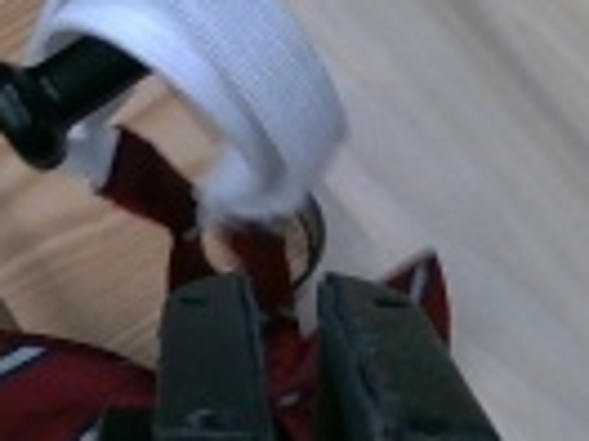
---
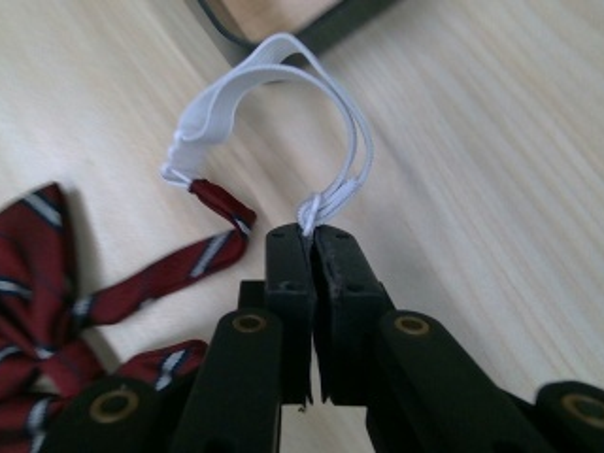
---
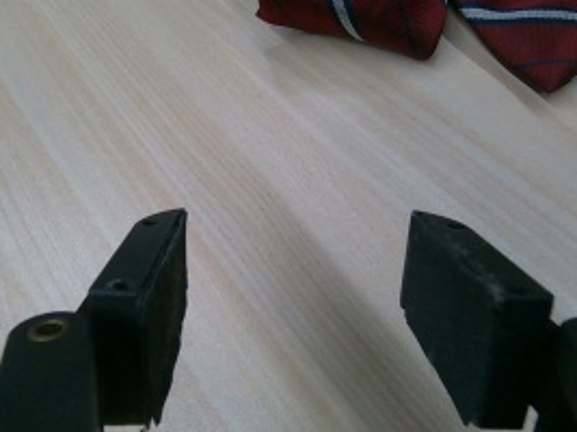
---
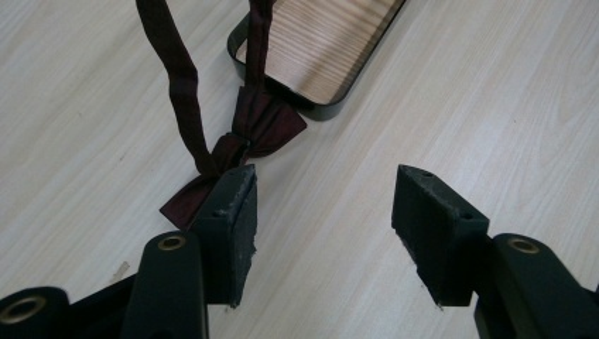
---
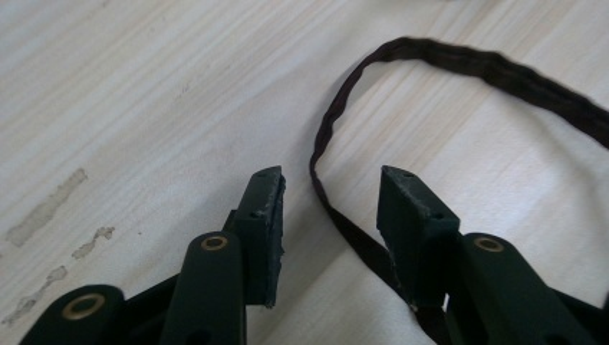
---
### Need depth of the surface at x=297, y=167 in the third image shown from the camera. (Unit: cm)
16.7 cm

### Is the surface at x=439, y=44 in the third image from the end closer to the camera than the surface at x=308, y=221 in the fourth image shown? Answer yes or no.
yes

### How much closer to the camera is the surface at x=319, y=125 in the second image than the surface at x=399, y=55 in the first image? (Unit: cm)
15.8 cm

